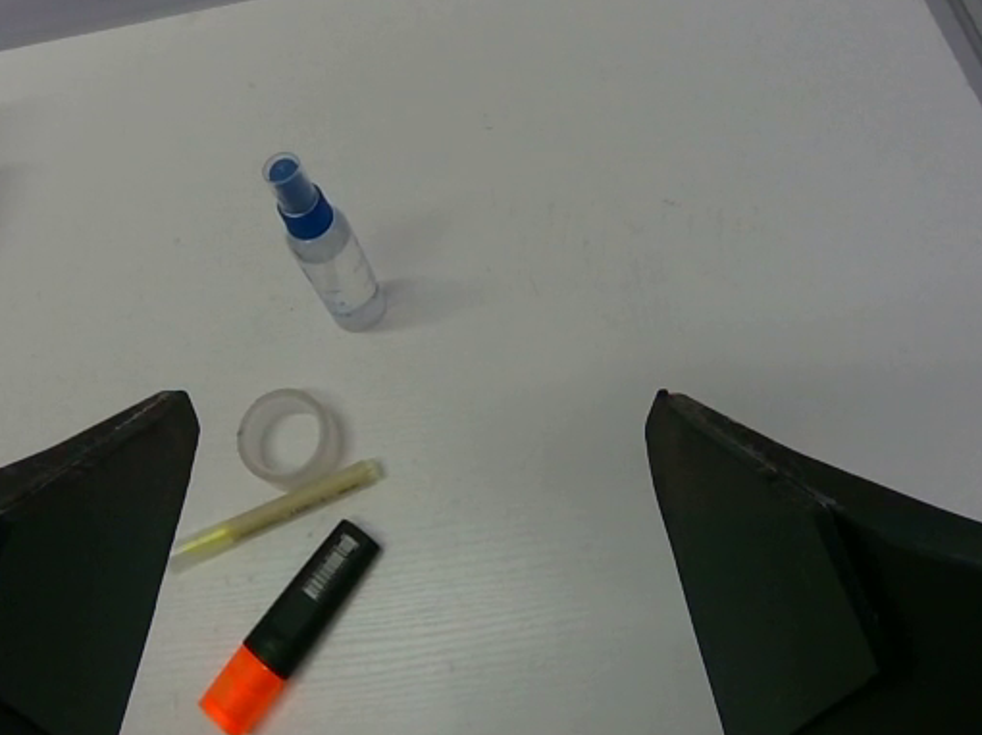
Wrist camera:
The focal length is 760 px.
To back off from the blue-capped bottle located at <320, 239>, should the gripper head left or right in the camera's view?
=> right
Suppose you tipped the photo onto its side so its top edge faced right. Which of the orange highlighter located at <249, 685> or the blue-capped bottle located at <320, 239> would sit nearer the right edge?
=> the blue-capped bottle
